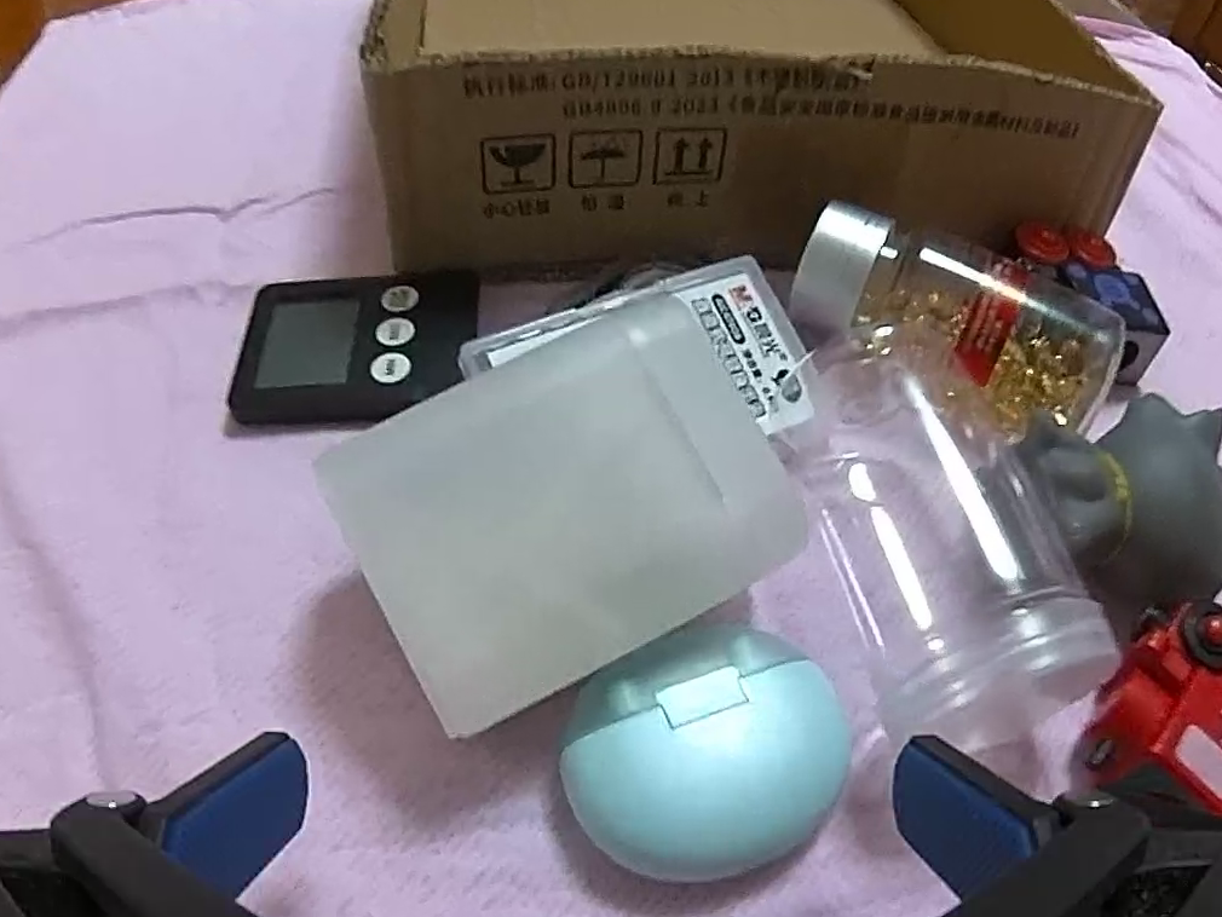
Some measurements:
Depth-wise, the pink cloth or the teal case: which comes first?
teal case
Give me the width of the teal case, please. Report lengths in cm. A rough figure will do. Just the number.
6
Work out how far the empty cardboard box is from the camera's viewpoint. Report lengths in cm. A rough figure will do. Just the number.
23
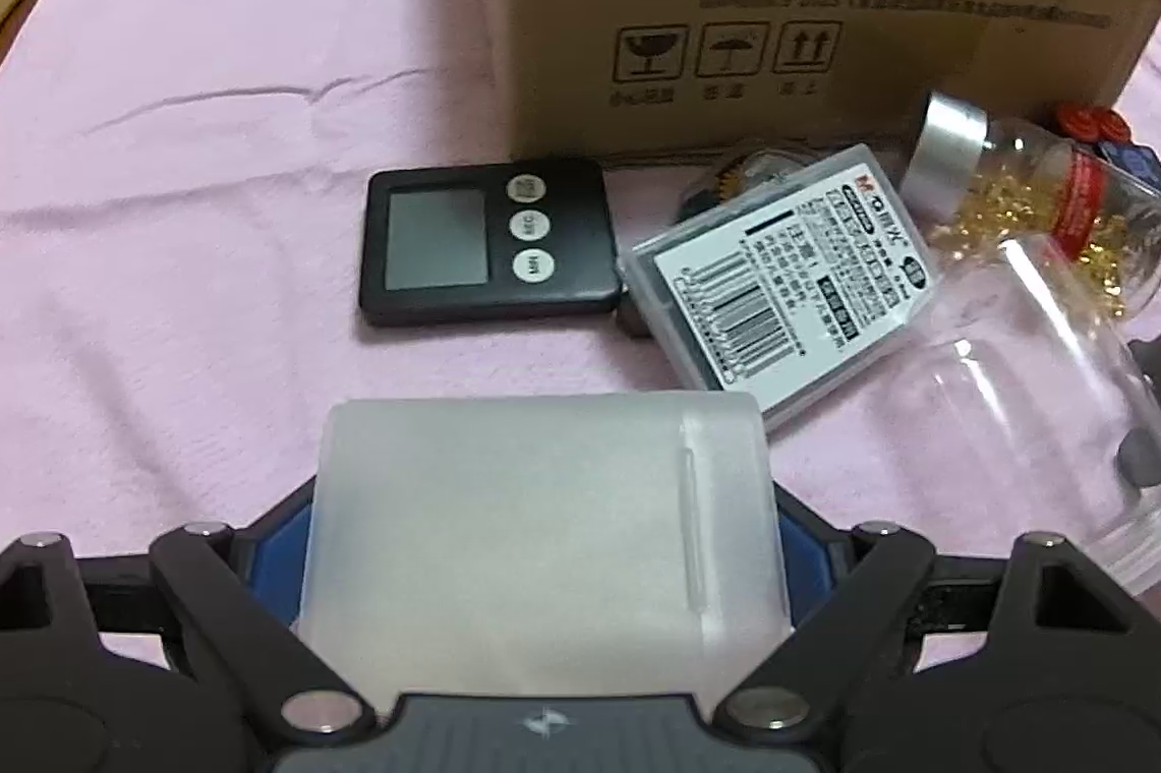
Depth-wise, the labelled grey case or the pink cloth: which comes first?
labelled grey case
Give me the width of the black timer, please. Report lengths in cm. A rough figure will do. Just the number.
7
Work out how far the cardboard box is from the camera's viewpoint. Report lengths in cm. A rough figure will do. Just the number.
20
